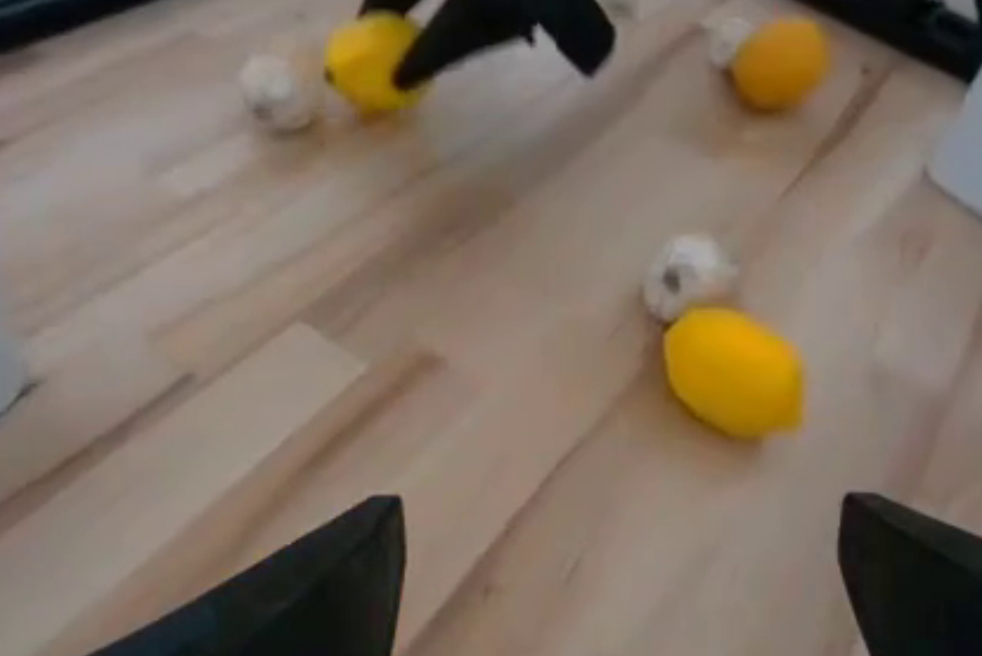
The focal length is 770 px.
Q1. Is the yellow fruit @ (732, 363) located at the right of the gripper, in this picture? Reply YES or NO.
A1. YES

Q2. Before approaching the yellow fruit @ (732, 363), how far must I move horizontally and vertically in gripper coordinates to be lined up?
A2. It's 62 millimeters to the right and 45 millimeters down.

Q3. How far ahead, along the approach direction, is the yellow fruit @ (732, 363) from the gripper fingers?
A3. Roughly 215 millimeters ahead of the tips.

